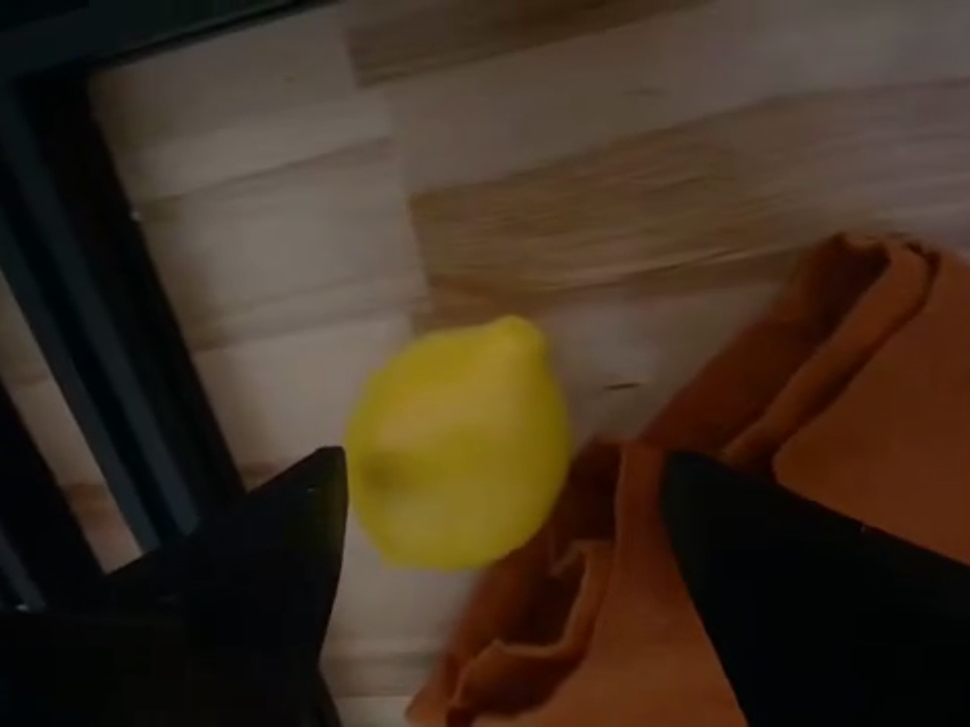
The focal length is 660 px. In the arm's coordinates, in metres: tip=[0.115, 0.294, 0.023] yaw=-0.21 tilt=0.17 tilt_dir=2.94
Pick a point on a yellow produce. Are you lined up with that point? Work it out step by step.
Yellow produce: pixel (457, 441)
Spot straight below the gripper: (513, 461)
Gap right in the image: about -0.010 m
Gap up in the image: about 0.004 m
Image right, in the arm's axes = (cos(yaw), sin(yaw)) = (cos(-0.21), sin(-0.21)) = (0.978, -0.208)
Image up, in the arm's axes = (-sin(yaw), cos(yaw)) = (0.208, 0.978)
Move = gap right * image right + gap up * image up = -0.010 * (0.978, -0.208) + 0.004 * (0.208, 0.978) = (-0.009, 0.006) m
Goal = tip + move = (0.115, 0.294) + (-0.009, 0.006) = (0.106, 0.300) m
Length of the move = sqrt((-0.009)^2 + 0.006^2) = 0.011 m
Lined up (within 0.02 m)? 0.011 < 0.02, so yes
